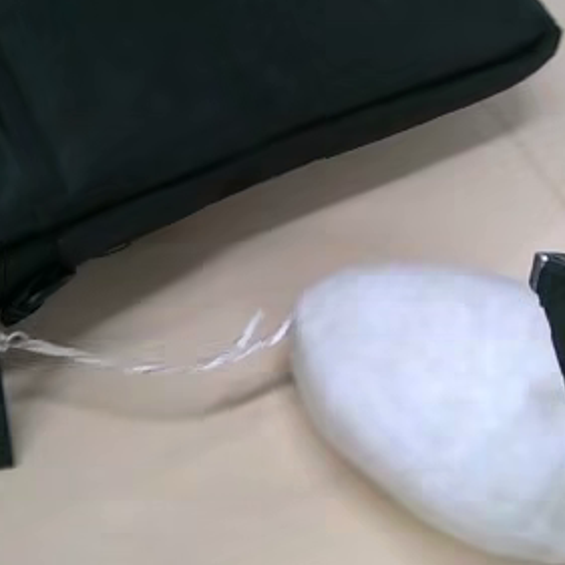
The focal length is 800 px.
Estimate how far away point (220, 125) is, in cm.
18.2
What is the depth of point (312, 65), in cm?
20.2
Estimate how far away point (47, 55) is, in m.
0.184
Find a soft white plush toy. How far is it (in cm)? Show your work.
Pixel: (427, 366)
Opposite edges: (394, 266), (486, 550)
Span in pixels = √((486 - 394)² + (550 - 266)²) = 299 px
Physical span ≈ 6.8 cm
Distance = focal length × physical span / span in pixels = 800 × 6.8 / 299 = 18.2 cm
